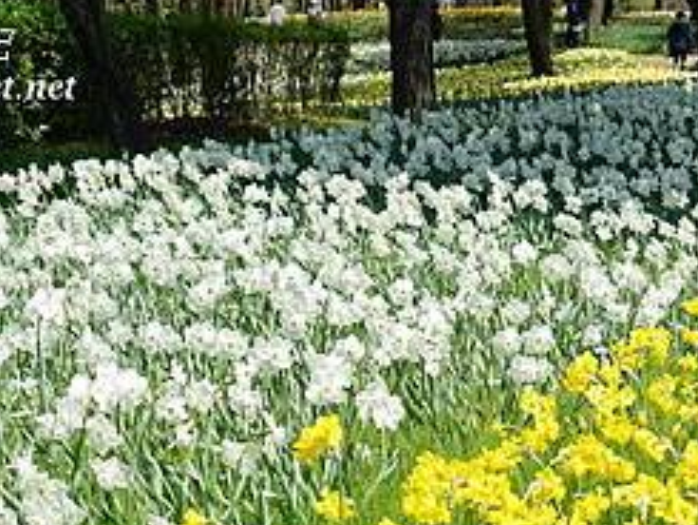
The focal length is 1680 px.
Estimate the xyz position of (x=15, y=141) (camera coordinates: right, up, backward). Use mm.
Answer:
(-3304, 1201, -16880)

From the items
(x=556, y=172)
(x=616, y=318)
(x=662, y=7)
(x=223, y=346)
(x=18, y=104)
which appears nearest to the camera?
(x=223, y=346)

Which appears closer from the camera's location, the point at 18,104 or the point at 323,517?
the point at 323,517

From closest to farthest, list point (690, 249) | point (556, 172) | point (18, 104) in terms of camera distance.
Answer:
point (690, 249) → point (556, 172) → point (18, 104)

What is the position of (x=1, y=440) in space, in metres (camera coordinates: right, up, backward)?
(-0.91, -0.47, -4.45)

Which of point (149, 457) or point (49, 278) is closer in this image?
point (149, 457)

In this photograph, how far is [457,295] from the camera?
6361 millimetres

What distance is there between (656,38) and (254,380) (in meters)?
37.4

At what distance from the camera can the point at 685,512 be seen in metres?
3.35

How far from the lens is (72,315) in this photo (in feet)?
18.5

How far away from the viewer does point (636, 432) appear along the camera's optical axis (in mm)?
4072

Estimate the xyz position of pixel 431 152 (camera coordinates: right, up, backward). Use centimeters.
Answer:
(52, 69, -1061)

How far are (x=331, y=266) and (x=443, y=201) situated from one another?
1.33 metres

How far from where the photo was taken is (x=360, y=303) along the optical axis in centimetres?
555

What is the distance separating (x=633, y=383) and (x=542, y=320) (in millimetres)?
713

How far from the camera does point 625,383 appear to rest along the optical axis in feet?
18.0

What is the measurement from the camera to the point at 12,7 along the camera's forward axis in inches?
678

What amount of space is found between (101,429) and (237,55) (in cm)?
1729

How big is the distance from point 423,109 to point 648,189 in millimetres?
7067

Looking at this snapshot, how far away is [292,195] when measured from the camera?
30.9 feet

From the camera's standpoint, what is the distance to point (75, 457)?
427 centimetres

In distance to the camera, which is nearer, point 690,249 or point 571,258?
point 571,258

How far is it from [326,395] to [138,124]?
424 inches
